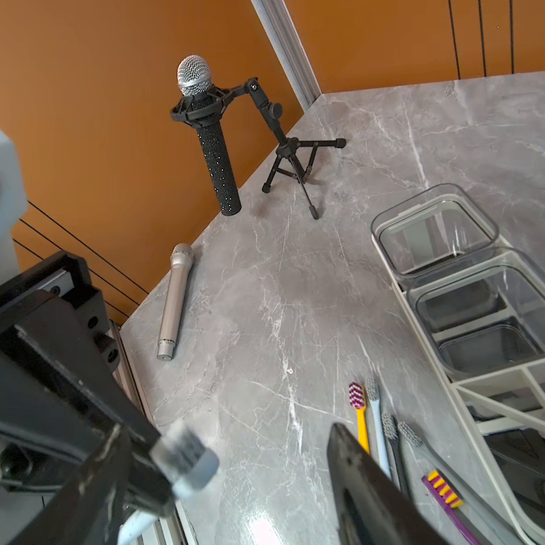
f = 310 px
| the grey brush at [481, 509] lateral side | Right. |
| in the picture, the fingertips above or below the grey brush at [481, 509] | Above. |
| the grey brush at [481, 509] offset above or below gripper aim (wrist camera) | Down by 162 millimeters. |
